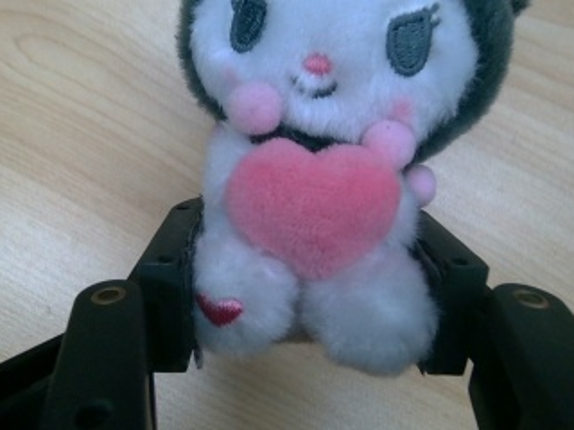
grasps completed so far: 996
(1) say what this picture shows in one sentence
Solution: a black and white plush toy with a pink heart on its chest sits between the black jaws of a gripper, above a light wood surface.
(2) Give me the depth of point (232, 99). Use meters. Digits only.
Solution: 0.065
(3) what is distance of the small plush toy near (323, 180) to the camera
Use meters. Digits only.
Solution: 0.061
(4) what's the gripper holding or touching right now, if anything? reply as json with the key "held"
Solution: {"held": "black and white plush toy with a pink heart"}
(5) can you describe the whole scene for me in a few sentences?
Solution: a fluffy white toy with a dark hood, a pink nose and a big pink heart is in the middle of the view, with a black gripper finger on each side of it. the top of its head is cut off by the edge of the photo. behind it is a pale surface with wood grain, with nothing else on it.
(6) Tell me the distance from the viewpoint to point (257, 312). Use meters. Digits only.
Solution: 0.066
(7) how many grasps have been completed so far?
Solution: 996 grasps have been completed so far.
